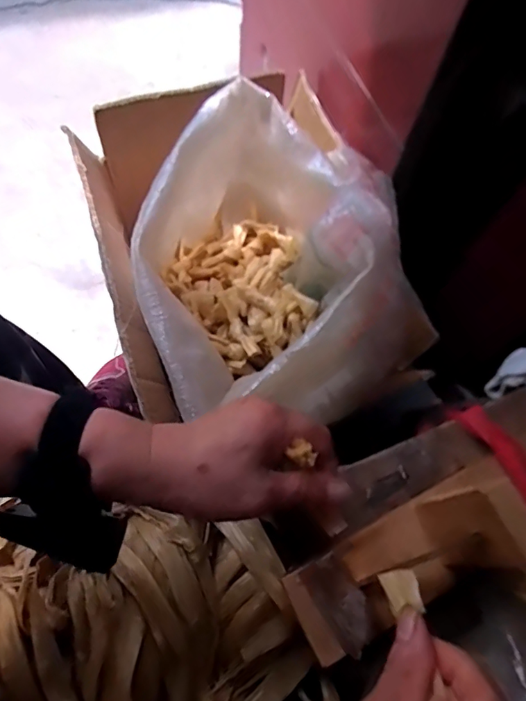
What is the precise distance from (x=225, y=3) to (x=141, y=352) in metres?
1.11

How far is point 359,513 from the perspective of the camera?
1.161ft

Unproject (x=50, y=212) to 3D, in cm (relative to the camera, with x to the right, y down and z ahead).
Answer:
(-37.6, -24.3, 83.0)

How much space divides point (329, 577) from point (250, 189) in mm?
485

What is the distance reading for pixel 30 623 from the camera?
540 millimetres

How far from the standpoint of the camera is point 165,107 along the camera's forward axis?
57.4 cm

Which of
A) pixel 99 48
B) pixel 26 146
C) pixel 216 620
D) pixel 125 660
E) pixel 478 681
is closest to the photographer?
pixel 478 681

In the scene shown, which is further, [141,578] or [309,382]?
[141,578]

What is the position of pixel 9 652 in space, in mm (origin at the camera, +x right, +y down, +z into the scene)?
(-287, 342, 531)

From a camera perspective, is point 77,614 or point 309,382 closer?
point 309,382

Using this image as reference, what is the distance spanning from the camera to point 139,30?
41.86 inches

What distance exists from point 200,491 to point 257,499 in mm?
33

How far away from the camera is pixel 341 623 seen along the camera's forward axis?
0.984 feet

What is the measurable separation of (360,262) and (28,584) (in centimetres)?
53.1

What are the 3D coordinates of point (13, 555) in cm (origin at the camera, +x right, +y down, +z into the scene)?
(-31.8, 26.1, 59.8)

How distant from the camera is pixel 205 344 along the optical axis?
421 mm

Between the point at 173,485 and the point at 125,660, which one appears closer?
the point at 173,485

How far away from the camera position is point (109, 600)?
533 millimetres

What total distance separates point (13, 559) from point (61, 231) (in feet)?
1.72

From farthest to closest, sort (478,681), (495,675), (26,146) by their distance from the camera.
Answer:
(26,146) > (495,675) > (478,681)

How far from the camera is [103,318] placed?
775mm

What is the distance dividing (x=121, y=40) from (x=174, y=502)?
114.0 cm

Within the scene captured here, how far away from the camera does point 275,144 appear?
54.5 cm
